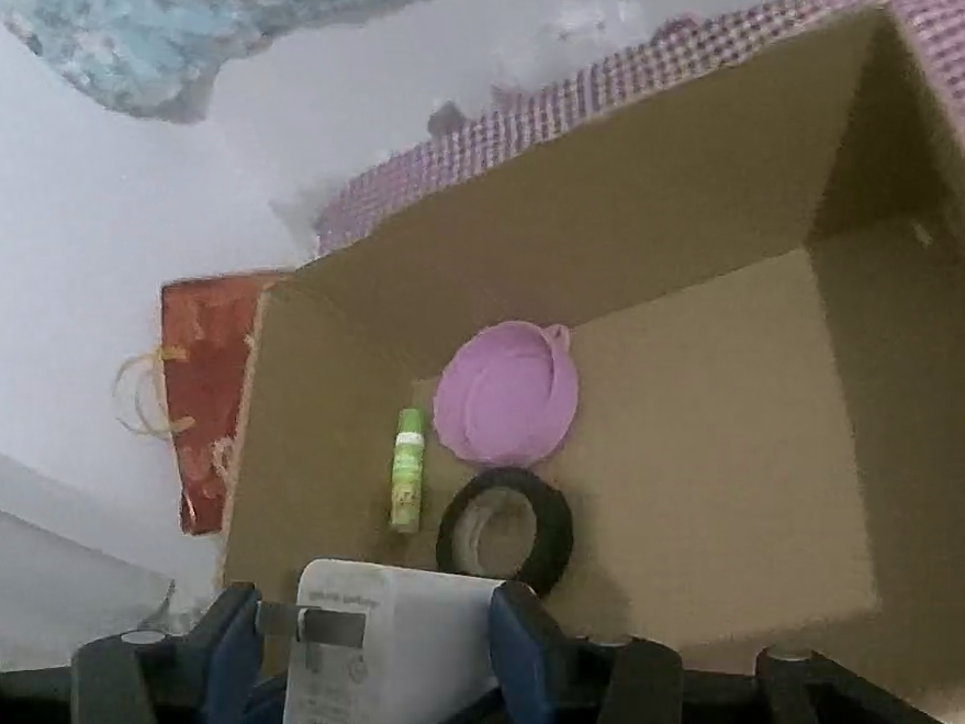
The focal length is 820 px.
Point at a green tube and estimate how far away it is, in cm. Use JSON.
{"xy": [405, 470], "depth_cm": 40.5}
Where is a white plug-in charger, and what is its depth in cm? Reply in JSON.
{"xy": [371, 678], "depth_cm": 12.8}
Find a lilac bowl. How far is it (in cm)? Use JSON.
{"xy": [506, 392], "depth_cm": 38.2}
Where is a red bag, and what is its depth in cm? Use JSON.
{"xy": [203, 414], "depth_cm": 87.4}
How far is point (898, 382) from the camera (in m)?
0.266
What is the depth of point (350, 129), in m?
1.127
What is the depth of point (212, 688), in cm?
9.0
